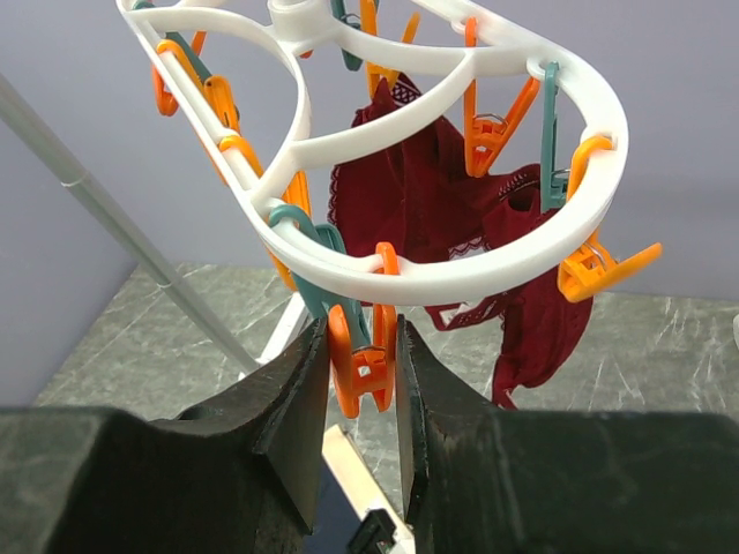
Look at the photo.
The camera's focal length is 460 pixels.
Which side of the orange clip at (589,270), right or left, should a spoon go if it must sit between the orange clip at (589,270) and the teal clip at (319,300) in the picture?
Left.
To reach the teal clip at (319,300) starting at the orange clip at (589,270), which would be the wrong way to move in the image, left or right?
Right.
